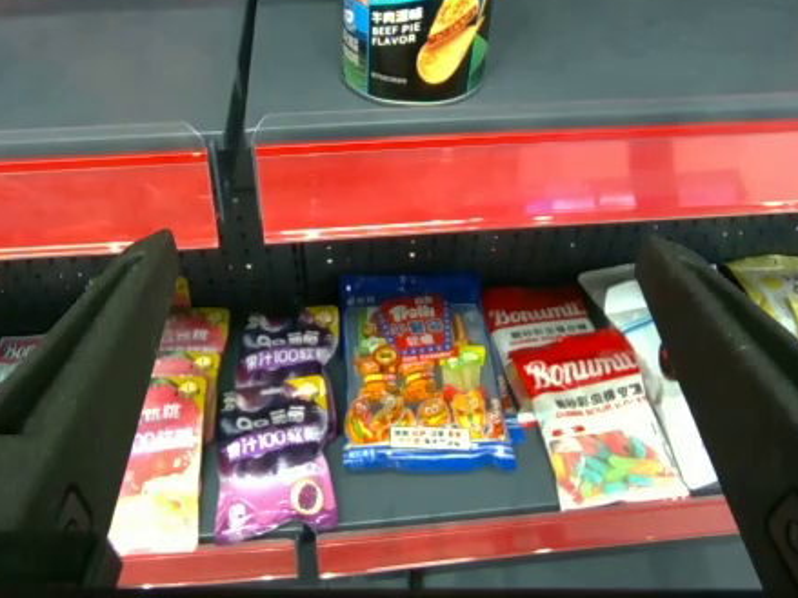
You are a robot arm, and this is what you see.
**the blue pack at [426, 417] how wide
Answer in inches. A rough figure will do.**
6 in

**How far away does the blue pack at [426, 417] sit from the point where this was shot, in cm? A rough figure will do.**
58 cm

